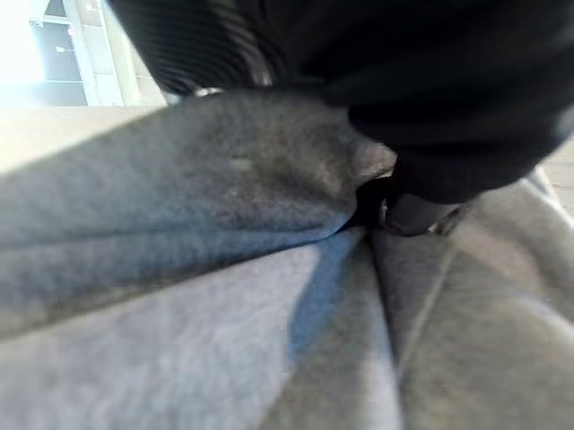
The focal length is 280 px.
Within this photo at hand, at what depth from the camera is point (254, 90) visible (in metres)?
0.06

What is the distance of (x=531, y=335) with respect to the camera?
0.211ft

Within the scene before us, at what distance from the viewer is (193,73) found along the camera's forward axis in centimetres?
6.6

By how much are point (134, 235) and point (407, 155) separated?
6.5cm

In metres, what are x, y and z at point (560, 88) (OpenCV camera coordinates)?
(0.044, -0.024, 0.046)

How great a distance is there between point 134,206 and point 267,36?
0.144 ft

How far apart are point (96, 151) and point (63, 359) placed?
3.9 cm

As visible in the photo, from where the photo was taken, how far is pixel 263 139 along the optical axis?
67 millimetres

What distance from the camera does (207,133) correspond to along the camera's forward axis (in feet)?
0.21

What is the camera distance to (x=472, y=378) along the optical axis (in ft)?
0.20

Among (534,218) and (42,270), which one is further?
(534,218)

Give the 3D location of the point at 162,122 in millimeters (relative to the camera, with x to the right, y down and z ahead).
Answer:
(-28, -24, 61)

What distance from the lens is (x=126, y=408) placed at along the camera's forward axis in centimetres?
4.7

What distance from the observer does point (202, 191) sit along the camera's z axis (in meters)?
0.07

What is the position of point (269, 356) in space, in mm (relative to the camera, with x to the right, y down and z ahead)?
(-5, 27, 61)

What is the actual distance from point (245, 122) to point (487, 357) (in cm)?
7.7

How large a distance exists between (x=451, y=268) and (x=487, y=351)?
2.2 cm

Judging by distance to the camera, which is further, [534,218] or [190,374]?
[534,218]

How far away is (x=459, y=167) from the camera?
62mm

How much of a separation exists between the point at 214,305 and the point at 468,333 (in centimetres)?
6.0

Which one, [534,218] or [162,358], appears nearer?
[162,358]
